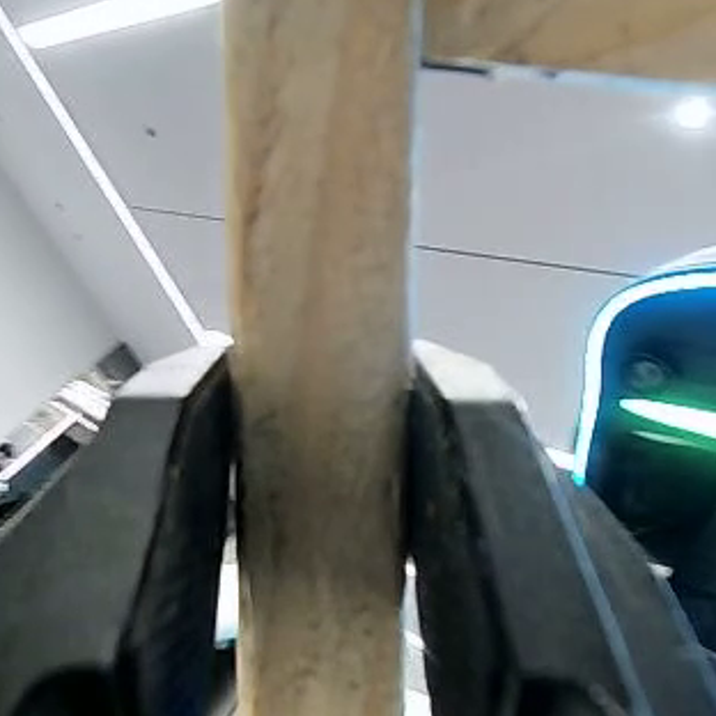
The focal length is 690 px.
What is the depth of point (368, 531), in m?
0.085
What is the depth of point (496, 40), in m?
0.082
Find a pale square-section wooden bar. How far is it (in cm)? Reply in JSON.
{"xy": [317, 40], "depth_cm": 7.6}
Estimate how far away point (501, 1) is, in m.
0.081
